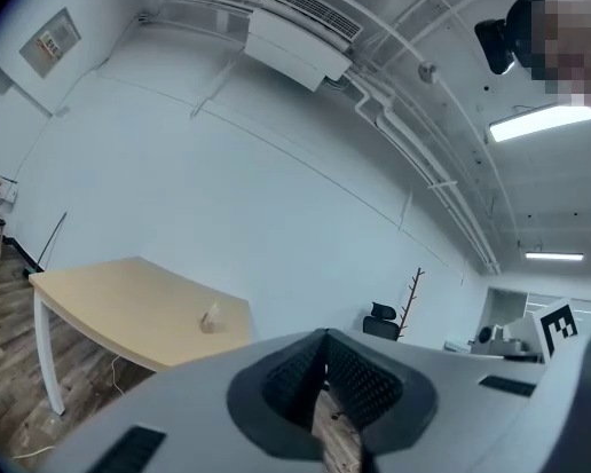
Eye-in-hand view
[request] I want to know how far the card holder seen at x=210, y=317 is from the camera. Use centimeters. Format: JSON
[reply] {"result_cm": 79.1}
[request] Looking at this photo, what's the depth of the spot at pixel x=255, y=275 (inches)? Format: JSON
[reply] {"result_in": 57.7}
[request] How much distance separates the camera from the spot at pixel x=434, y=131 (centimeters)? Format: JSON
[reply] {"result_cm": 144.9}
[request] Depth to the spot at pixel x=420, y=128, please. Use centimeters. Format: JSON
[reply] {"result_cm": 180.3}
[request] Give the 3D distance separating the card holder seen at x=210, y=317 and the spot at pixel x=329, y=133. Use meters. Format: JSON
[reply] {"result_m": 1.946}
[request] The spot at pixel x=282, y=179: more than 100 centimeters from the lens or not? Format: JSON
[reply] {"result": true}
